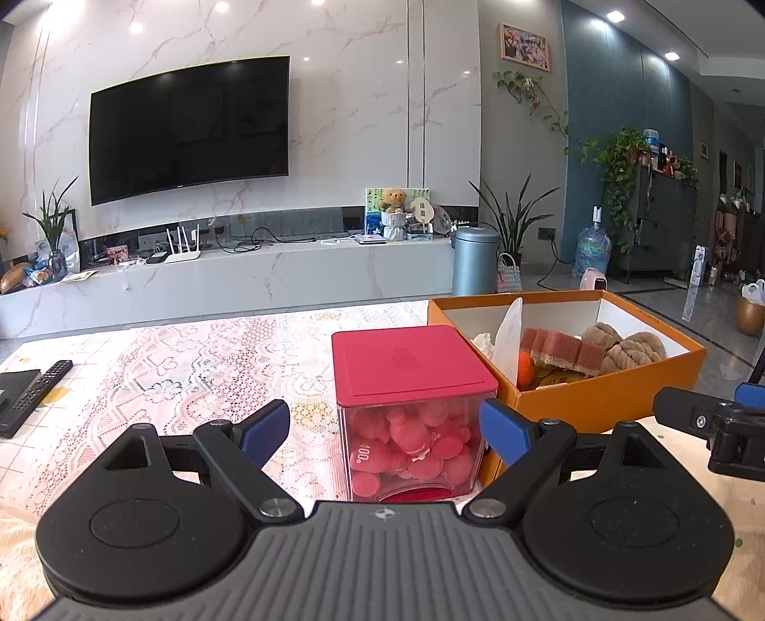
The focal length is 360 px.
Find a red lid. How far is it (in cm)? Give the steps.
Location: (397, 365)
Endpoints: (334, 370), (479, 360)
Size in the image = sqrt((479 - 334)^2 + (370 - 360)^2) = 145 px
True size: about 11.0 cm
Distance from the camera = focal length * true size / size in the image = 360 * 11.0 / 145 = 27.3 cm
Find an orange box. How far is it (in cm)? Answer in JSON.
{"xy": [596, 404], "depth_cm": 25.1}
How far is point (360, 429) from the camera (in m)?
0.23
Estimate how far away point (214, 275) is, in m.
1.67
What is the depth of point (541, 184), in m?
2.15
